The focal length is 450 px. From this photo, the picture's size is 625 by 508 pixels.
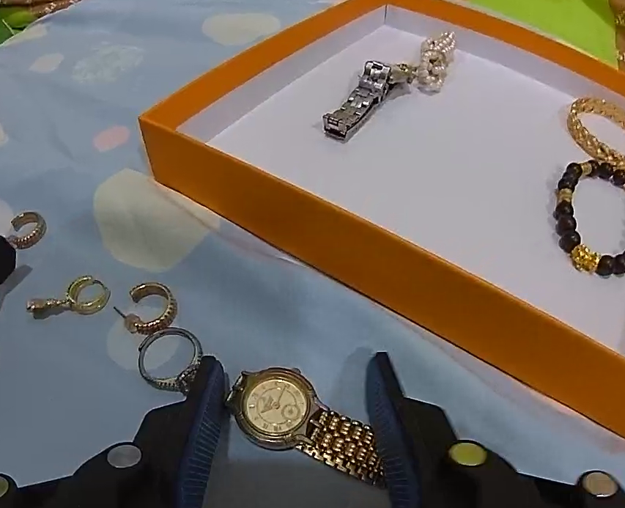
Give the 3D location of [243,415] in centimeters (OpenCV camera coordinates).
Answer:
(-1.8, 4.3, 11.6)

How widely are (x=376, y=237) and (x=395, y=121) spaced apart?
106mm

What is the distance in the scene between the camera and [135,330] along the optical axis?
134 millimetres

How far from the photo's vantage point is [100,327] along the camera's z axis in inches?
5.30

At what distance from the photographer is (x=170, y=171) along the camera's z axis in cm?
16.1

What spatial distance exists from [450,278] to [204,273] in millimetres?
78

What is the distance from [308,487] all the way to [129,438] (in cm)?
5.1

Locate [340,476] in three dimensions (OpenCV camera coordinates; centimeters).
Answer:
(0.8, 5.8, 10.8)

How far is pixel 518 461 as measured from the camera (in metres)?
0.107

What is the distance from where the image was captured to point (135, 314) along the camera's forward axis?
0.137 m

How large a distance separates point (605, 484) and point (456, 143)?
6.42 inches

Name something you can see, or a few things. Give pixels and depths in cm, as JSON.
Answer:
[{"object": "gold watch", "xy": [294, 411], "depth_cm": 11.6}]

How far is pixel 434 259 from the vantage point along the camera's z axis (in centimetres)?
11.3

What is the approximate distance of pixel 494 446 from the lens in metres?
0.110

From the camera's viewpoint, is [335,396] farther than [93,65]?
No

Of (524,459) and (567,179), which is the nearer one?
(524,459)

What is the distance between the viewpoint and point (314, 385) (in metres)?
0.123

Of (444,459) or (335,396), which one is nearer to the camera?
(444,459)
